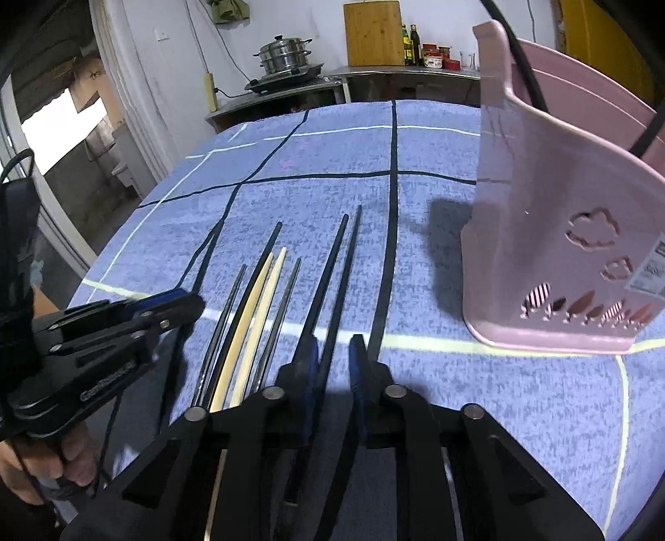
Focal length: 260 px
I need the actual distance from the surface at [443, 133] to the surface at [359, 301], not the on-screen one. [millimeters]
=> 274 millimeters
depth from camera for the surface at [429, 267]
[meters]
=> 0.146 meters
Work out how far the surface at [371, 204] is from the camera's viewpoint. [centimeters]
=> 19.4 centimeters
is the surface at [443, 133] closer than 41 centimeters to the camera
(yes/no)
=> yes
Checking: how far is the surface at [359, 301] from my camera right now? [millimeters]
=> 142 millimeters
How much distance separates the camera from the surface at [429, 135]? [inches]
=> 10.6 inches
